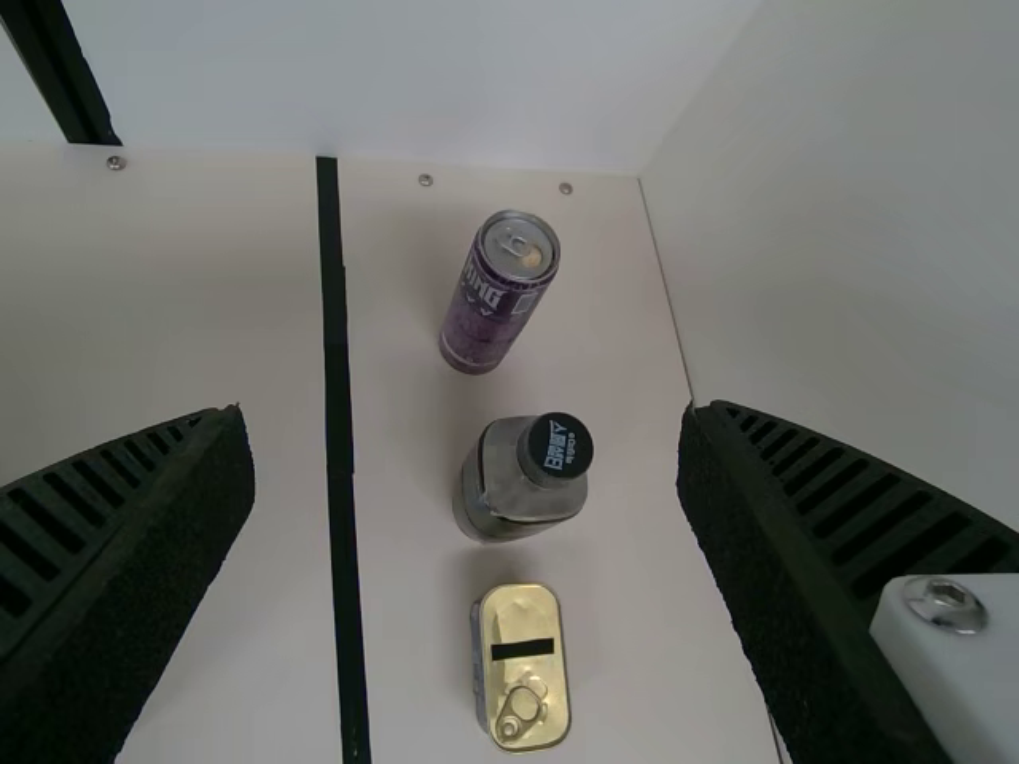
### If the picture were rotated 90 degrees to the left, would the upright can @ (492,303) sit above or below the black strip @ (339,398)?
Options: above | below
above

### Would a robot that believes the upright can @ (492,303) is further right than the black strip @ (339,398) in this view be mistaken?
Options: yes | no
no

